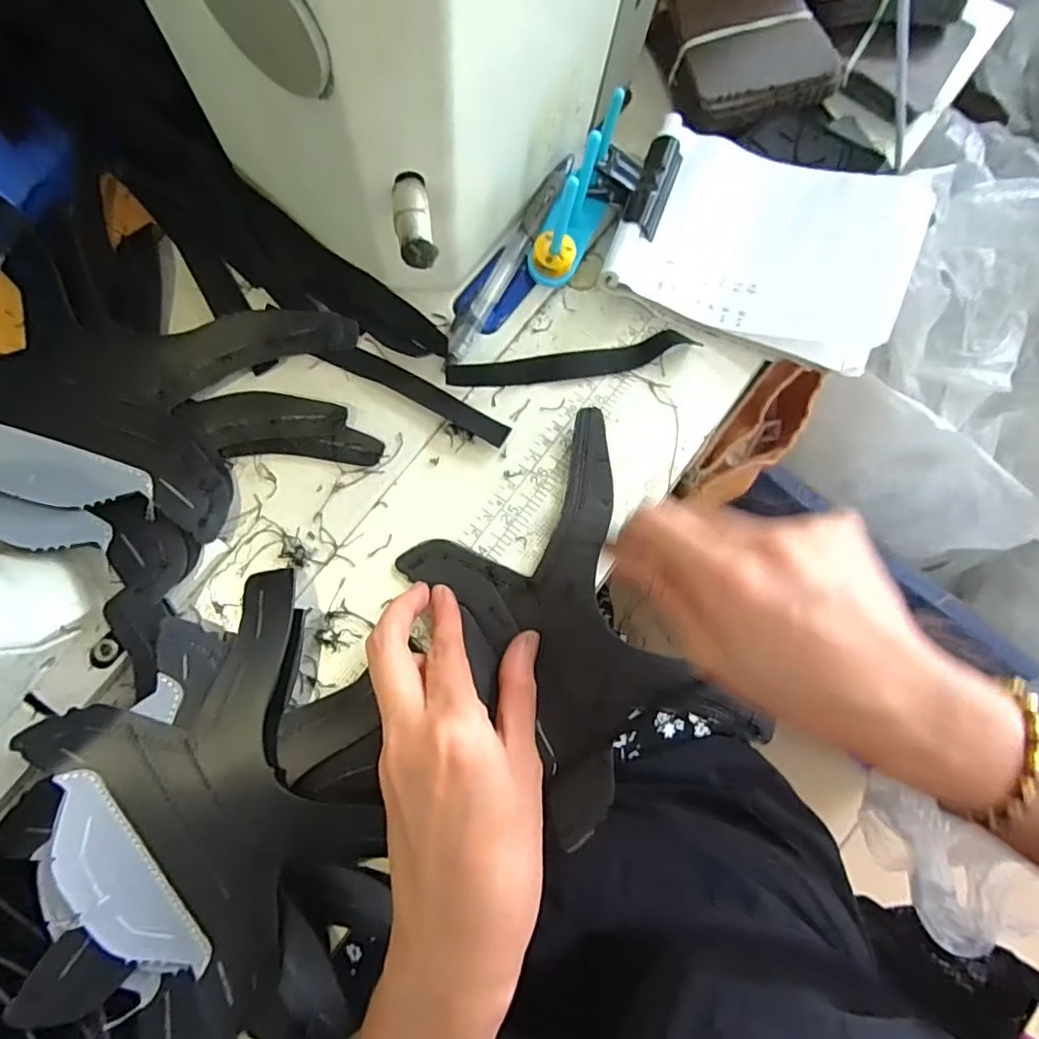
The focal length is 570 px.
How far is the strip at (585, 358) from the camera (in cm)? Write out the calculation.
Endpoints: (446, 383), (696, 342)
Real size ≈ 13.3 cm
Apparent size = √((696 - 446)² + (383 - 342)²) = 253 px
Depth = focal length × real size / apparent size = 570 × 13.3 / 253 = 30.0 cm
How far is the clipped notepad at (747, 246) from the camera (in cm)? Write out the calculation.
Endpoints: (632, 195), (908, 288)
Real size ≈ 15.2 cm
Apparent size = √((908 - 632)² + (288 - 195)²) = 291 px
Depth = focal length × real size / apparent size = 570 × 15.2 / 291 = 29.8 cm
